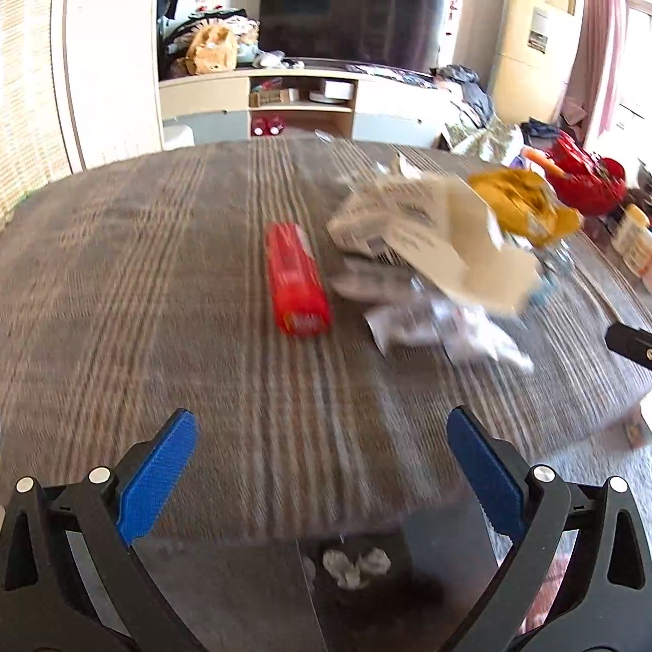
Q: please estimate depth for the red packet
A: 18.5 centimetres
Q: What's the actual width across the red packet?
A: 3.3 centimetres
